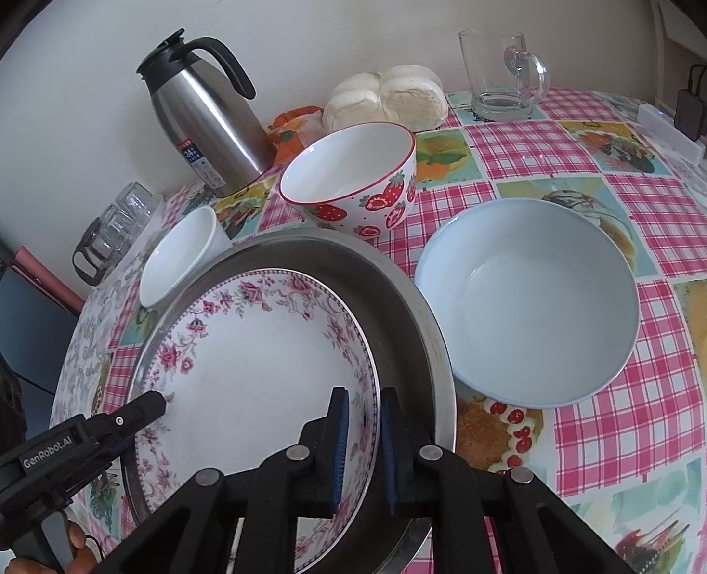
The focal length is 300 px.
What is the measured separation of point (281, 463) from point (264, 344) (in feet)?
0.392

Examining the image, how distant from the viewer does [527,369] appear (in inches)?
4.90

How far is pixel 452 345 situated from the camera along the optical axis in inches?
5.37

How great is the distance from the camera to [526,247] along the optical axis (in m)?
0.150

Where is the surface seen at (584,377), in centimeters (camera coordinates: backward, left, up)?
(-9.5, -10.0, -3.6)

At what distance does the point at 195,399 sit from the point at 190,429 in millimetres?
22

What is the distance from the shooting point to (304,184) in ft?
0.819

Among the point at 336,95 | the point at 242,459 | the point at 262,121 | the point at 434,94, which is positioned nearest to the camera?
the point at 242,459

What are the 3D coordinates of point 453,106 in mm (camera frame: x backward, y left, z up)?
(-350, -139, 263)

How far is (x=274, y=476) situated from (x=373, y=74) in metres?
0.444

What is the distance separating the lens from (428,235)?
0.738 feet

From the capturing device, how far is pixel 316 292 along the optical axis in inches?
6.13

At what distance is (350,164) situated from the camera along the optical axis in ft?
0.879

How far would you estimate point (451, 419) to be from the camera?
0.304 feet

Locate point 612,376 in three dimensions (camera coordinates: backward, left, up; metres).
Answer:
(-0.079, -0.103, -0.032)

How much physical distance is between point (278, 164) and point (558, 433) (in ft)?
1.496

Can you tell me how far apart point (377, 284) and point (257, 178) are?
0.356 meters

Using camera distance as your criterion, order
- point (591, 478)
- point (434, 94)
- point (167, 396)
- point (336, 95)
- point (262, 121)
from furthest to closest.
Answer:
point (262, 121), point (336, 95), point (434, 94), point (167, 396), point (591, 478)

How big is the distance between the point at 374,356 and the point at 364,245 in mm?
59

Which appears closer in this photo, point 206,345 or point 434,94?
point 206,345

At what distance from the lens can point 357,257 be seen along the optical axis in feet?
0.503

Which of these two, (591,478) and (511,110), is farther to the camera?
(511,110)

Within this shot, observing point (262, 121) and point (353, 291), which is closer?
point (353, 291)
